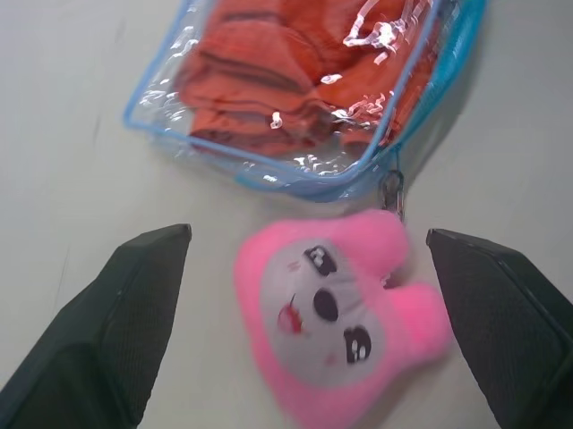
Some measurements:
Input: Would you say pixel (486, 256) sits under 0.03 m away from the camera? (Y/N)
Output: N
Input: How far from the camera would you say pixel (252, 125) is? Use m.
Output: 0.227 m
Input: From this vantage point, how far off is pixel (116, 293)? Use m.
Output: 0.063 m
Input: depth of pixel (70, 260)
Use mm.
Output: 300 mm
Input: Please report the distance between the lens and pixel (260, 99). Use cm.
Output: 22.6 cm
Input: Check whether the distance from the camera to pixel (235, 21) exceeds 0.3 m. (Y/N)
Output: N
